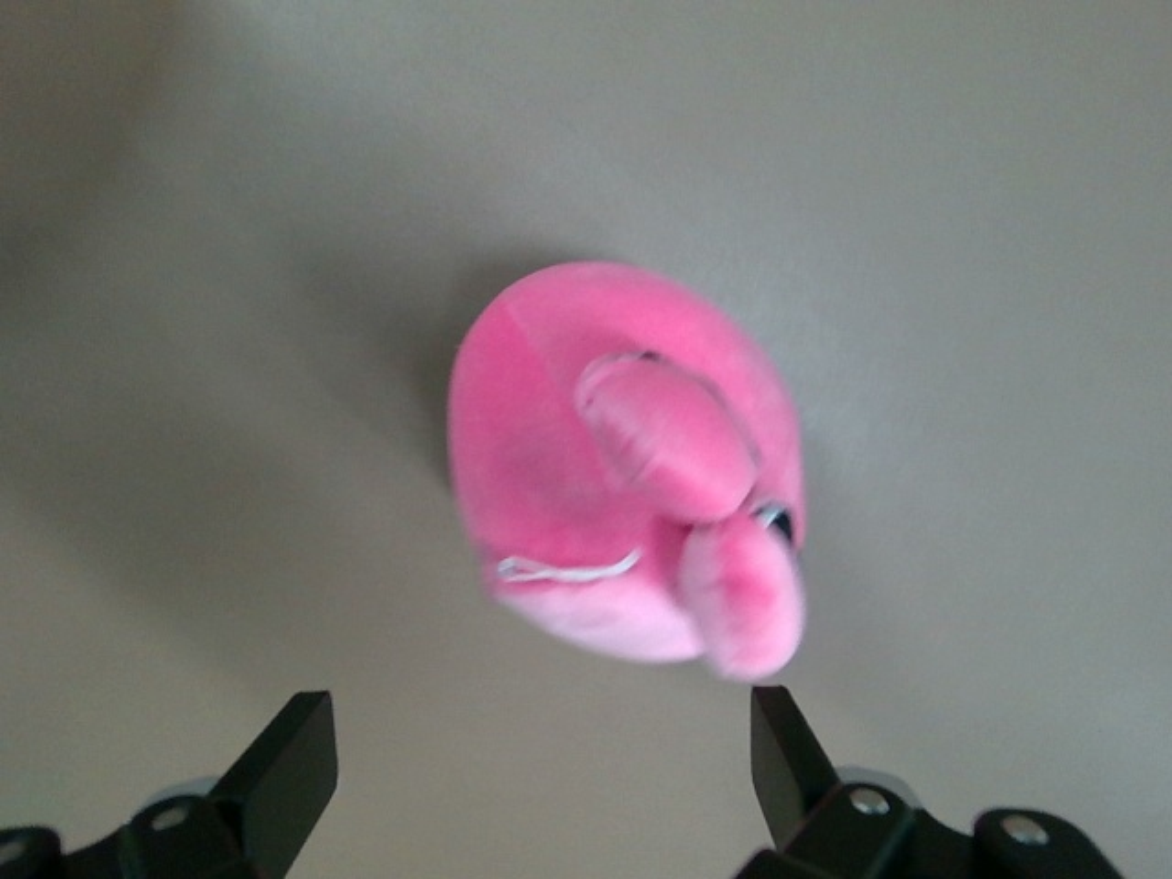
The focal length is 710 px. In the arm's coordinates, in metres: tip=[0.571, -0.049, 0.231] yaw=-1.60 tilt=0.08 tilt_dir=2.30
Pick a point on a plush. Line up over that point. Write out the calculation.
Plush: at (625, 444)
Spot straight below the gripper: (569, 577)
Offset right in the picture ≈ 0.018 m
Offset up in the picture ≈ 0.054 m
Picture right, in the arm's axes = (cos(yaw), sin(yaw)) = (cos(-1.60), sin(-1.60)) = (-0.029, -1.000)
Picture up, in the arm's axes = (-sin(yaw), cos(yaw)) = (1.000, -0.029)
Move = offset right × picture right + offset up × picture up = 0.018 × (-0.029, -1.000) + 0.054 × (1.000, -0.029) = (0.053, -0.020) m
Target = tip + move = (0.571, -0.049) + (0.053, -0.020) = (0.624, -0.069) m
Length of the move = √(0.053² + (-0.020)²) = 0.057 m
Lined up before the move (within 0.02 m)? 0.057 ≥ 0.02, so no
